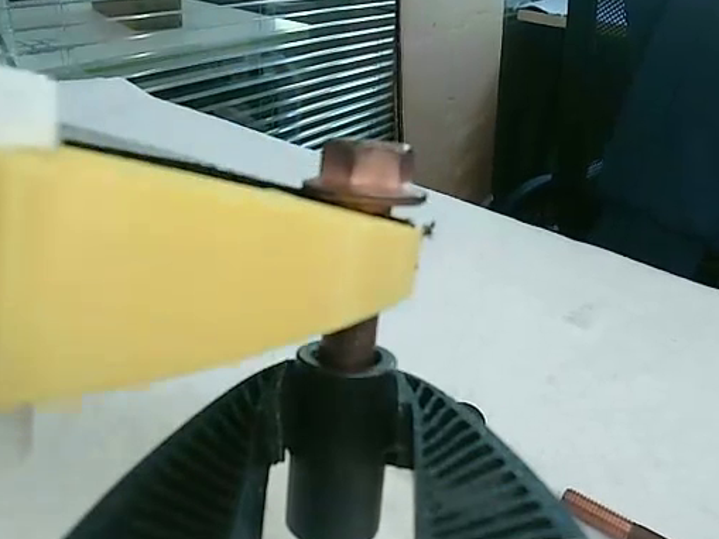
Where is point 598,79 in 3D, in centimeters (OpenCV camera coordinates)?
(20.3, -16.1, 54.4)

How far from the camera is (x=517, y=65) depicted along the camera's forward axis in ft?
5.531

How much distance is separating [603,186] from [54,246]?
491 millimetres

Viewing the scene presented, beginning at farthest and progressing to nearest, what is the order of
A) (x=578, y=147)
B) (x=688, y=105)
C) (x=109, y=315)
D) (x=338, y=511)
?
(x=578, y=147) → (x=688, y=105) → (x=338, y=511) → (x=109, y=315)

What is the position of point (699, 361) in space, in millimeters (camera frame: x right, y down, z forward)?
(193, 53, 360)

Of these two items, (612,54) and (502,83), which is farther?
(502,83)

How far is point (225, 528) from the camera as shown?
3.37 inches

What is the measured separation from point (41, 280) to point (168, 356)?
0.68 inches

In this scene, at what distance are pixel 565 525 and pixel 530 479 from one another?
0.011 meters

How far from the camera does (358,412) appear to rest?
12.0 centimetres

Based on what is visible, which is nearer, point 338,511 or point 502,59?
point 338,511

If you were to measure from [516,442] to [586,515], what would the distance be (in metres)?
0.049

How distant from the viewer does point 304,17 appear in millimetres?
1181

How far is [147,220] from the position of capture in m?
0.069

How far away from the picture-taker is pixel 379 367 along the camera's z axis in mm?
123

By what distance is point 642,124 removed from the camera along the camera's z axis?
18.46 inches

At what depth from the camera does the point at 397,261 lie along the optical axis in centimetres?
10.7

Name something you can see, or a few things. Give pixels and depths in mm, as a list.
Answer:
- sleeve (335, 470): 123 mm
